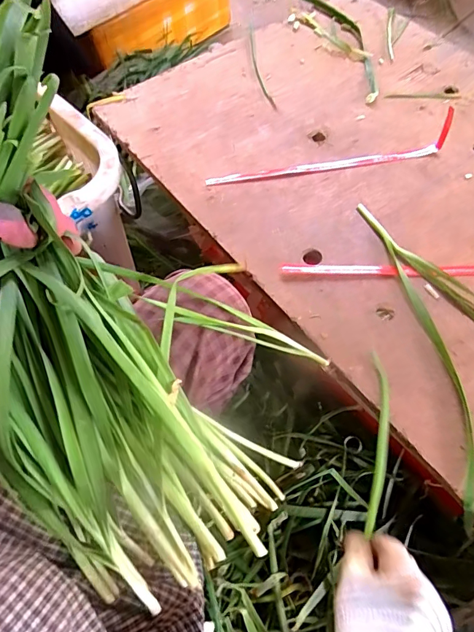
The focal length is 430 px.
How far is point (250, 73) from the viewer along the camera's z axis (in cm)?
60.8

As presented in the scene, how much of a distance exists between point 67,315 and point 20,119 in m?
0.139

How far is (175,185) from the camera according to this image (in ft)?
1.683

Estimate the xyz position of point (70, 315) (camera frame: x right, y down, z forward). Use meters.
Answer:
(-0.116, 0.000, 0.300)

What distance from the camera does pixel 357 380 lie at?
16.17 inches

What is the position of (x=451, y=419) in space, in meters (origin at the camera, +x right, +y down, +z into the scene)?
(0.198, 0.095, 0.395)

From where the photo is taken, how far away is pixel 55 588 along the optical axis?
0.290 m

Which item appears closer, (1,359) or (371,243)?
(1,359)

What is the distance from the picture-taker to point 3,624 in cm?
25.7

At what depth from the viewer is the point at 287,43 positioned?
650 mm

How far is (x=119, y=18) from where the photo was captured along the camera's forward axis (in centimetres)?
100.4

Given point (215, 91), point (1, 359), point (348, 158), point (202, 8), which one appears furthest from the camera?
point (202, 8)

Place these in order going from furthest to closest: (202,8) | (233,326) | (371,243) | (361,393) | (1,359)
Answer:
(202,8) > (371,243) > (361,393) > (233,326) > (1,359)

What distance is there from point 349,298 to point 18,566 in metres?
0.362

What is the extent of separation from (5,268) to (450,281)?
422 mm

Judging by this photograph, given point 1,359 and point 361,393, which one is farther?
point 361,393

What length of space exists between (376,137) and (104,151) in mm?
352

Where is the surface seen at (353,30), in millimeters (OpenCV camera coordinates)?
(182, -446, 669)

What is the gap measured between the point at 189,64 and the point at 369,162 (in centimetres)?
30.5

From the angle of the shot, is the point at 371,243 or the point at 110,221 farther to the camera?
the point at 110,221

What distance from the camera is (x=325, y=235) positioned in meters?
0.486

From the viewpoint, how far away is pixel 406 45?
0.653 meters

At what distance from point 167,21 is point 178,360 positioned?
3.494 ft
